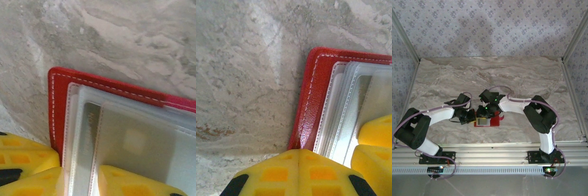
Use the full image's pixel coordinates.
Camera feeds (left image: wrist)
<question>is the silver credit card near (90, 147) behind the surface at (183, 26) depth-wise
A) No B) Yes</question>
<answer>B</answer>
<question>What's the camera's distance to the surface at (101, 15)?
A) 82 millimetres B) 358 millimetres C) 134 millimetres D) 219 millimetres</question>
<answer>A</answer>
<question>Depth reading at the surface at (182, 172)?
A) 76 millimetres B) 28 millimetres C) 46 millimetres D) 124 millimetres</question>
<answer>A</answer>
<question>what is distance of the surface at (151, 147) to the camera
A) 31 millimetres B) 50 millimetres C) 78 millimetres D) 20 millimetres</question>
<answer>C</answer>
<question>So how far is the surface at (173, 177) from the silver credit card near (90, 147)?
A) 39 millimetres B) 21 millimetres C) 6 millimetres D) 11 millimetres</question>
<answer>A</answer>
